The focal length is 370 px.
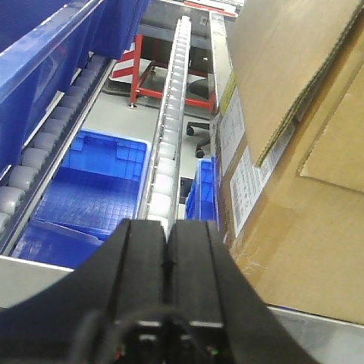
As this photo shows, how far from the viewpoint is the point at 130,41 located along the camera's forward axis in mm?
707

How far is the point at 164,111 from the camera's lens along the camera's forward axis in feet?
1.858

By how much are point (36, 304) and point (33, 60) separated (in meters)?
0.226

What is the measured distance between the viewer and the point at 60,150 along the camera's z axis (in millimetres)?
476

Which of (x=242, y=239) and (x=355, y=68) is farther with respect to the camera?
(x=242, y=239)

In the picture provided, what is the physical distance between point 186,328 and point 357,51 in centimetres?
17.8

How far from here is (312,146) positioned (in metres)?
0.223

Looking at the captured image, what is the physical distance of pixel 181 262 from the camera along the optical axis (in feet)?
0.302

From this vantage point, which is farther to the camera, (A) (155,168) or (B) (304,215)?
(A) (155,168)

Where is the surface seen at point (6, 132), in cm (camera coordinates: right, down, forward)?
(-15.8, -4.5, 32.8)

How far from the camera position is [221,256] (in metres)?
0.097

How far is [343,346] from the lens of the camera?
341mm

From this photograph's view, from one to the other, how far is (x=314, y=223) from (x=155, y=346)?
213 mm

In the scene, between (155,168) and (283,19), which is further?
(155,168)

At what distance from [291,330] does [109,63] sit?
1.854 feet

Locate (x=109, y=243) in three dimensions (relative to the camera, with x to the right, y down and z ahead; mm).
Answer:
(-19, 16, 97)

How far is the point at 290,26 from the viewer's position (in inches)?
11.34
